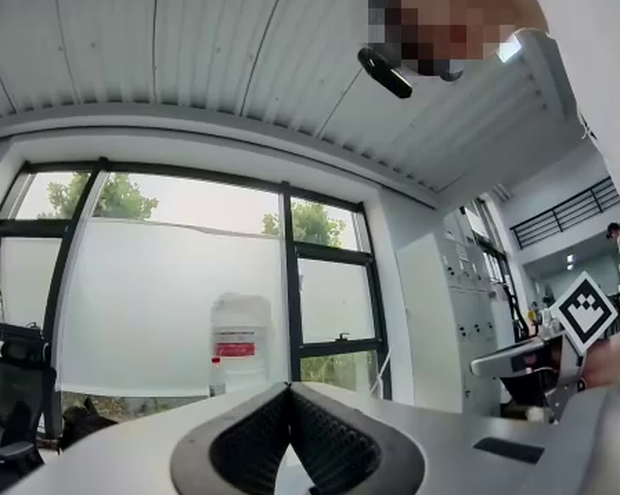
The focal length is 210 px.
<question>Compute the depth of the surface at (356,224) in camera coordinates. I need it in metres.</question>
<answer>2.348 m</answer>
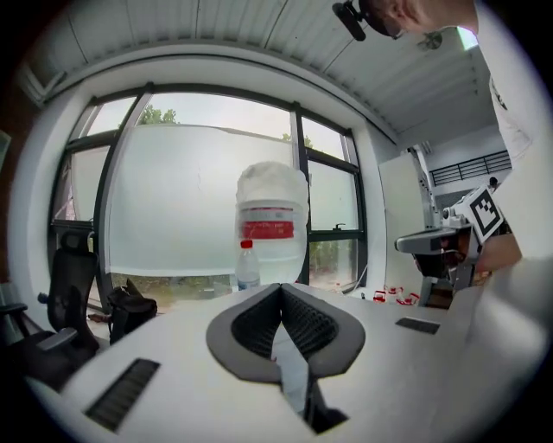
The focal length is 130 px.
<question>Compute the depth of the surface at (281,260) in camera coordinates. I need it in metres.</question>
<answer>0.405 m</answer>
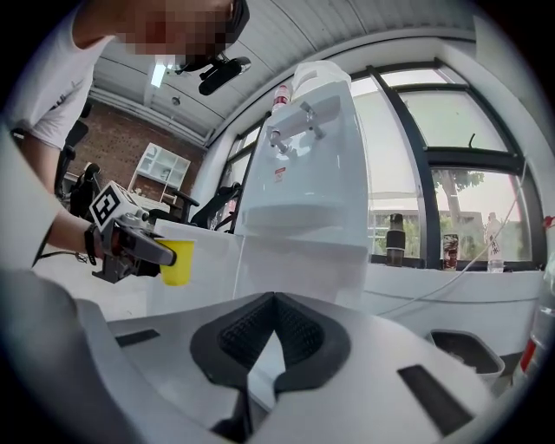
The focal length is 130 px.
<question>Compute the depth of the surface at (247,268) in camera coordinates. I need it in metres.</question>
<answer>0.322 m</answer>
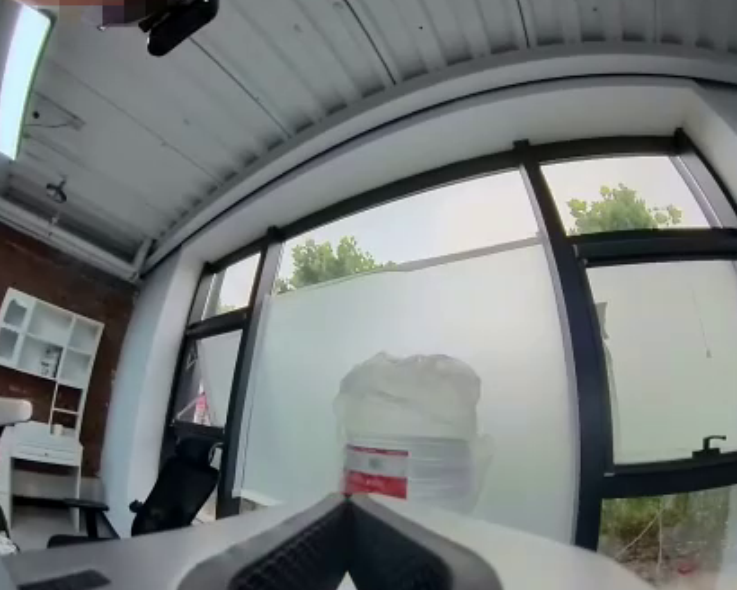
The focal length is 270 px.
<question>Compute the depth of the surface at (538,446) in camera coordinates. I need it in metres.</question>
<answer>0.748 m</answer>
